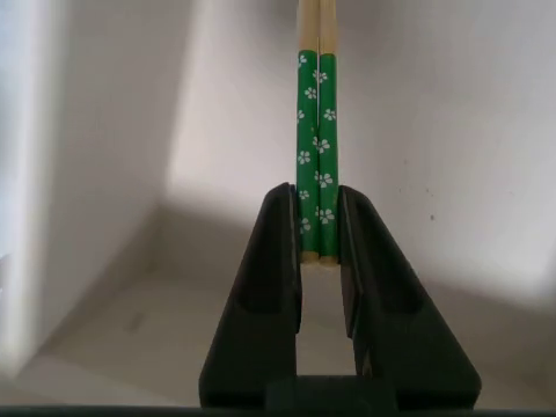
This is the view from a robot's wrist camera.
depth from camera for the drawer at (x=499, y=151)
It's 10.5 in away.
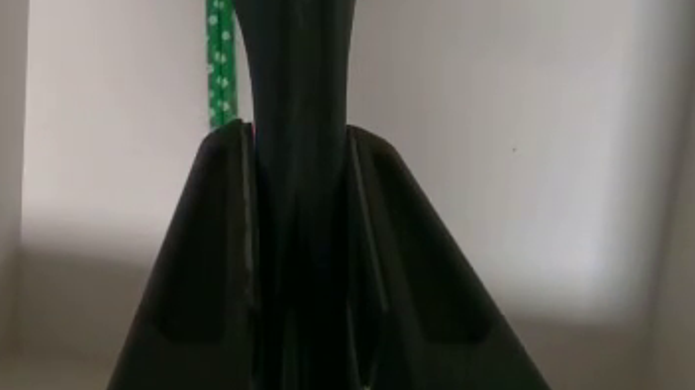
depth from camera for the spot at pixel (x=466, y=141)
It's 13.1 in away.
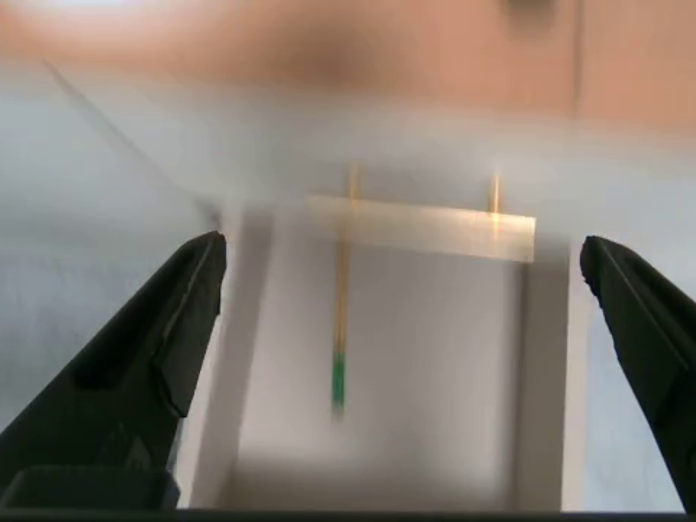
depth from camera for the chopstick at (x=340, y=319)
It's 23.5 in away.
